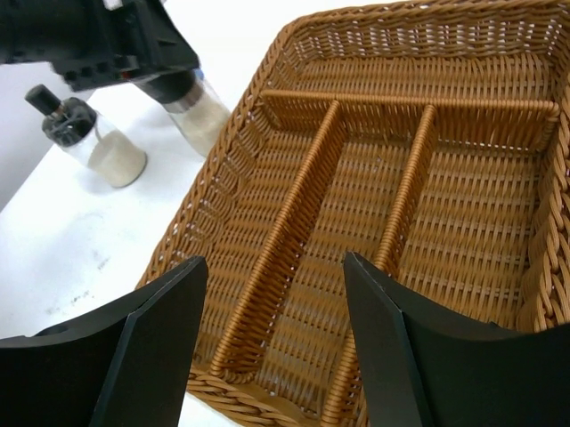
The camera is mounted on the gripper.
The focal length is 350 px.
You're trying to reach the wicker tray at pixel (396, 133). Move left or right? right
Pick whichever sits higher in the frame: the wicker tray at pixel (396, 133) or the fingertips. the wicker tray at pixel (396, 133)
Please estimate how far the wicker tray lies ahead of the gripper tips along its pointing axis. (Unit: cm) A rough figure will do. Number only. 19
